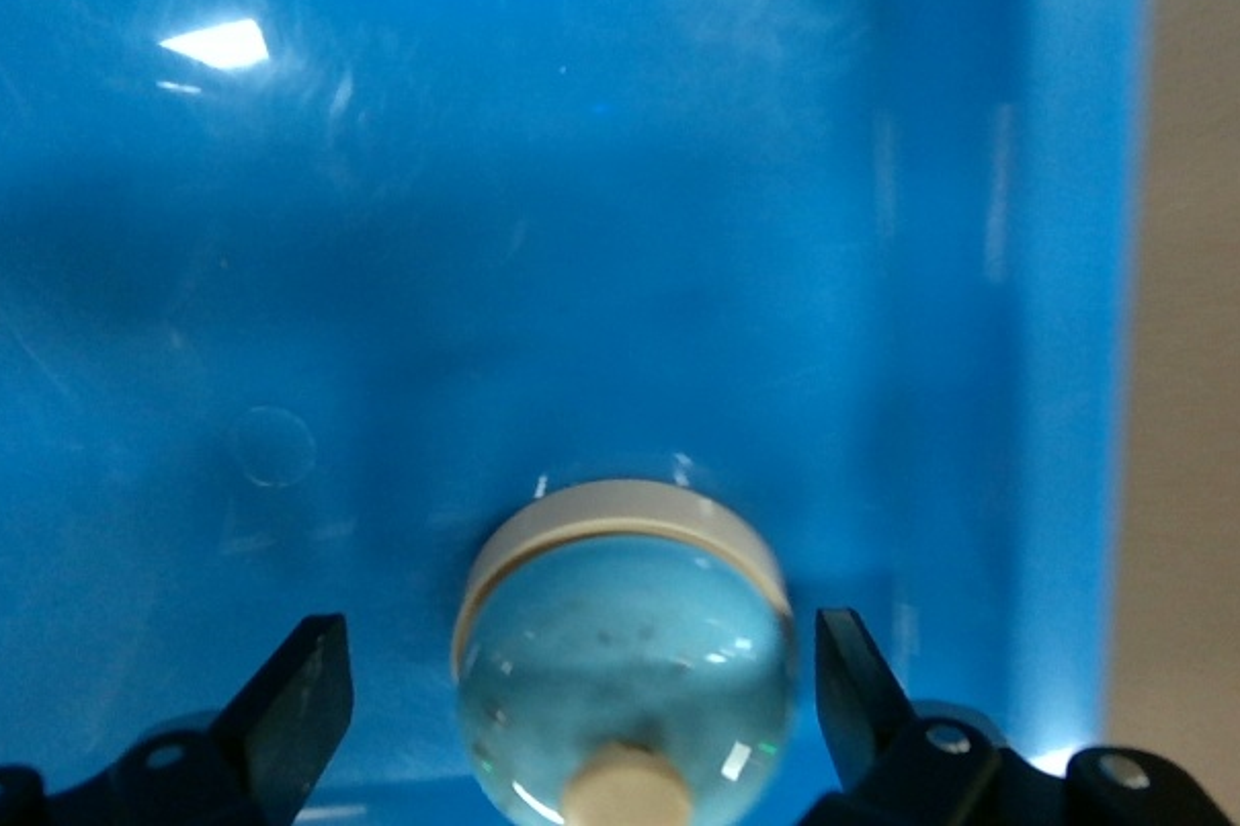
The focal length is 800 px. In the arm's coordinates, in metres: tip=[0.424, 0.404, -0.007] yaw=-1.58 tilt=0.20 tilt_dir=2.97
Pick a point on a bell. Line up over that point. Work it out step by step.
Bell: at (624, 632)
Where the gripper would land: (581, 625)
Error right in the image ≈ 0.011 m
Error up in the image ≈ 0.023 m
Image right, in the arm's axes = (cos(yaw), sin(yaw)) = (cos(-1.58), sin(-1.58)) = (-0.009, -1.000)
Image up, in the arm's axes = (-sin(yaw), cos(yaw)) = (1.000, -0.009)
Move = error right · image right + error up · image up = 0.011 · (-0.009, -1.000) + 0.023 · (1.000, -0.009) = (0.023, -0.011) m
New position = tip + move = (0.424, 0.404) + (0.023, -0.011) = (0.447, 0.393) m
Length of the move = √(0.023² + (-0.011)²) = 0.025 m
Already lined up (within 0.02 m)? 0.025 ≥ 0.02, so no
